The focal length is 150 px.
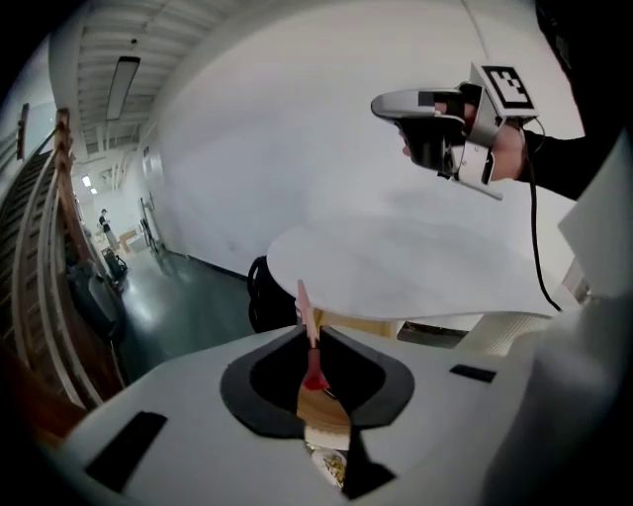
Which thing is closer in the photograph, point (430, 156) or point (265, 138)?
point (430, 156)

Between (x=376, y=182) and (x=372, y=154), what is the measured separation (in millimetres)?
126

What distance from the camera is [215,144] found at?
839mm

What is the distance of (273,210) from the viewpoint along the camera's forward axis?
914mm

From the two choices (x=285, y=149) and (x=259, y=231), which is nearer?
(x=285, y=149)

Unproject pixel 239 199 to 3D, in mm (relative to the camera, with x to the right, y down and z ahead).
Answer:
(-545, -397, 981)

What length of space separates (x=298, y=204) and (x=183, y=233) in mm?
1908

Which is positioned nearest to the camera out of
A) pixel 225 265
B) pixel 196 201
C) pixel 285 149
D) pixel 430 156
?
pixel 430 156

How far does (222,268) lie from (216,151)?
47.66 inches

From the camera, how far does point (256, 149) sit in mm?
754

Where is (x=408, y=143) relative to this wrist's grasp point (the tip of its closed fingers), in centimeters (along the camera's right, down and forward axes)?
(12.1, -20.6, 4.9)

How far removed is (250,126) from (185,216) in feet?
4.699

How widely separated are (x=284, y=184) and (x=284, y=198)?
8.1 centimetres

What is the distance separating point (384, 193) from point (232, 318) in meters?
1.371

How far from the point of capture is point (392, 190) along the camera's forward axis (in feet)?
1.984

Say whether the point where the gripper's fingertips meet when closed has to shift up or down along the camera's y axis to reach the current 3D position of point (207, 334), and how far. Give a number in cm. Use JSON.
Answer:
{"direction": "down", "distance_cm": 62.2}

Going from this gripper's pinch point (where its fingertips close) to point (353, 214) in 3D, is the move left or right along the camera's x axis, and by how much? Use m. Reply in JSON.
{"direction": "right", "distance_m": 0.187}

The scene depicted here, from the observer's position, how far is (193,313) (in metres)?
1.176

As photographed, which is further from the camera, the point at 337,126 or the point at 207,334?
the point at 207,334

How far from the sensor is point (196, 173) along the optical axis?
1049 millimetres

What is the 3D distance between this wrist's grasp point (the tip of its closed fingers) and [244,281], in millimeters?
1501

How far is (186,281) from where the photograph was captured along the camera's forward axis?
1.578m

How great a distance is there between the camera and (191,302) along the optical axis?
1.285 meters

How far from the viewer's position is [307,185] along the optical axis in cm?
75.4

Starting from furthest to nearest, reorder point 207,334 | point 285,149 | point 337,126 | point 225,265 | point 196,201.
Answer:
point 225,265 > point 196,201 > point 207,334 > point 285,149 > point 337,126

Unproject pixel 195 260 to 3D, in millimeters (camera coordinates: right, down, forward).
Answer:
(-1748, 98, 1842)

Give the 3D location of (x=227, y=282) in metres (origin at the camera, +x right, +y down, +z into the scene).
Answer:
(-0.926, 0.304, 1.446)
